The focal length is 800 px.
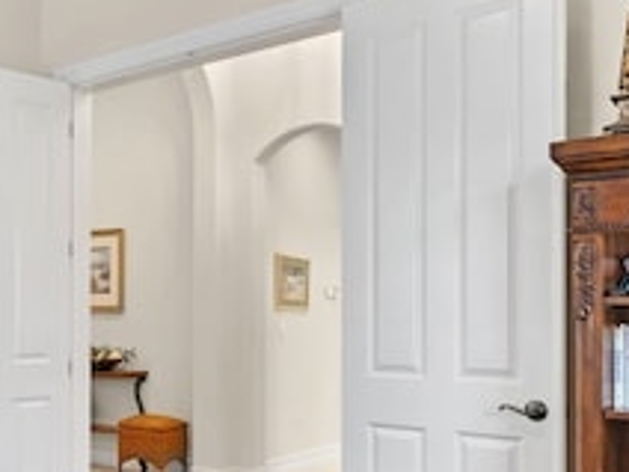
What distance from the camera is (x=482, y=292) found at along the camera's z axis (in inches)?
116

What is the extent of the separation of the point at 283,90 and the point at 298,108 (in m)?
0.17

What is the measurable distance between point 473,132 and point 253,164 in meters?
3.38

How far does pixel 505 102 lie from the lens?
118 inches

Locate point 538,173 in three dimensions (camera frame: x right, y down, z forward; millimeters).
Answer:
(688, -185, 2909)

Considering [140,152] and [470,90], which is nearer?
[470,90]

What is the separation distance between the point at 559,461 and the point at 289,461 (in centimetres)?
403

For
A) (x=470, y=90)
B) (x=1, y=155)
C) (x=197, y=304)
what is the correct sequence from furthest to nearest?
1. (x=197, y=304)
2. (x=1, y=155)
3. (x=470, y=90)

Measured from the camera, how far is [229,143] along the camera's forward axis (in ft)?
20.3

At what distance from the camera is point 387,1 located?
325 centimetres

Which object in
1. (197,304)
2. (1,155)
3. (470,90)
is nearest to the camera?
(470,90)

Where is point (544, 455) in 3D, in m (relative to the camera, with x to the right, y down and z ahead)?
(0.71, 0.73, 2.78)

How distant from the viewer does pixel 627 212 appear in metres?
2.59

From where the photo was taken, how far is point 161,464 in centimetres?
578

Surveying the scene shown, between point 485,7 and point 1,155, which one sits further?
point 1,155

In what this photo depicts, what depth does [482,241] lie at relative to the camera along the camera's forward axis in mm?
2979

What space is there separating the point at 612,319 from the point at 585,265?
1.02 feet

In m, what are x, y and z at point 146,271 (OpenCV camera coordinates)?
(-1.40, 0.29, 6.49)

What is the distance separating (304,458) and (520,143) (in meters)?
4.40

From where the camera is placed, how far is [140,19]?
3.95 m

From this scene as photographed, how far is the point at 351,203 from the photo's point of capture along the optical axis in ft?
10.6

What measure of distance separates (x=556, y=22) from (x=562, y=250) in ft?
2.42

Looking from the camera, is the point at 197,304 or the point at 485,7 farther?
the point at 197,304
